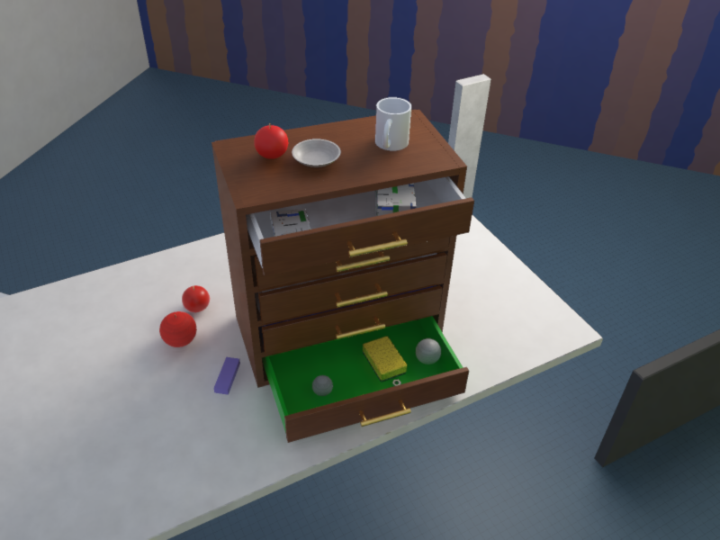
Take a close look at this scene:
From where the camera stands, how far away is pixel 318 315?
141.1 cm

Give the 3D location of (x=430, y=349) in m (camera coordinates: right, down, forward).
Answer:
(0.155, 0.175, 1.502)

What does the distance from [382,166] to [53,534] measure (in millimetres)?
902

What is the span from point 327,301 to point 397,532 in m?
1.201

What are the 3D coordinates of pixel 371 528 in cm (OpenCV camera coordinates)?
(3.7, 85.6, 226.4)

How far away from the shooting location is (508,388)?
2.716 metres

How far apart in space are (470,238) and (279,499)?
113.1cm

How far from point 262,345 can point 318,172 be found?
1.333 feet

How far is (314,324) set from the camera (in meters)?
1.415

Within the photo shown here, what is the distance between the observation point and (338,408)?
1360 millimetres

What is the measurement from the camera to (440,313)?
5.092 ft

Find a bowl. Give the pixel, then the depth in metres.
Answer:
[316, 152], 1.312 metres

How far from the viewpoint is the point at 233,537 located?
87.80 inches

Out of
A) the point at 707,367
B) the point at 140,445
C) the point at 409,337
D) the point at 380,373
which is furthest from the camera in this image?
the point at 707,367

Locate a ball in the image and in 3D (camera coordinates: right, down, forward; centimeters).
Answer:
(427, 351), at (14.9, 17.9, 150.1)

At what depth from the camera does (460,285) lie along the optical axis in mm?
1763

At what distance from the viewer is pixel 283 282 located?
4.294ft

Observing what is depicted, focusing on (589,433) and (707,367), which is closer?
(707,367)

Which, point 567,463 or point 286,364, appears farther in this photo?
point 567,463

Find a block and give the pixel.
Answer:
(227, 375)
